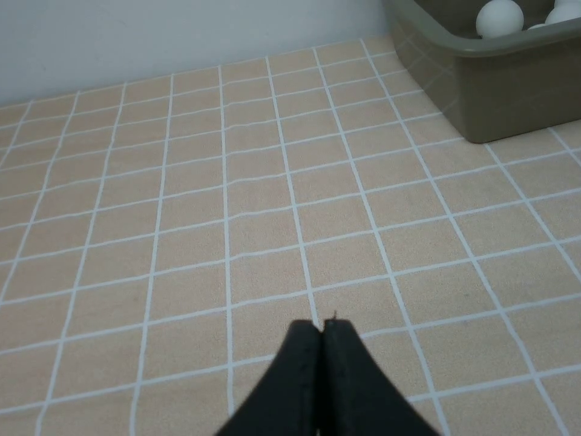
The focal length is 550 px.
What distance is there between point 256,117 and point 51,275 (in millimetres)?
209

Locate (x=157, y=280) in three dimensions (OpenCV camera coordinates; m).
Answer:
(-0.082, 0.038, 0.341)

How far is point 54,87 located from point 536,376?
52.2 cm

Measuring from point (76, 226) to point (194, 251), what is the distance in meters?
0.100

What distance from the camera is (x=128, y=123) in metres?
0.499

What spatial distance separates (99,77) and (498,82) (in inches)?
15.80

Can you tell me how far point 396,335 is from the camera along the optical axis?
28.1 centimetres

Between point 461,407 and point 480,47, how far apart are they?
0.198 metres

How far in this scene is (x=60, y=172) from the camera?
0.454 meters

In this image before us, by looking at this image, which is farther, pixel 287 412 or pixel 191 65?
pixel 191 65

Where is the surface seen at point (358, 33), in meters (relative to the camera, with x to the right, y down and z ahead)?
(0.070, -0.190, 0.563)

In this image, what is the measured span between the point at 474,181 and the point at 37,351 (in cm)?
28.8

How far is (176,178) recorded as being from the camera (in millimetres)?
422

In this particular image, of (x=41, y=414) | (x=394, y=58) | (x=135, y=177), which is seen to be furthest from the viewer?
(x=394, y=58)

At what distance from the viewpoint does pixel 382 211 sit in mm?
356

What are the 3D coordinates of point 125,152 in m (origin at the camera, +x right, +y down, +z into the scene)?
(-0.137, -0.054, 0.462)

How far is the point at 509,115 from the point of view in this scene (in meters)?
0.372

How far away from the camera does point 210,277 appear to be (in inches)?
13.20

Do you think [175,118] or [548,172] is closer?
[548,172]

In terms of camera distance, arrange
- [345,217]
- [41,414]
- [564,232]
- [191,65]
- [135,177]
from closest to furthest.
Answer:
[41,414]
[564,232]
[345,217]
[135,177]
[191,65]

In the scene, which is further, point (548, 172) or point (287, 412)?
point (548, 172)

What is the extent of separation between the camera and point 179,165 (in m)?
0.436

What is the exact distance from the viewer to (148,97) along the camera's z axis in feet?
1.741
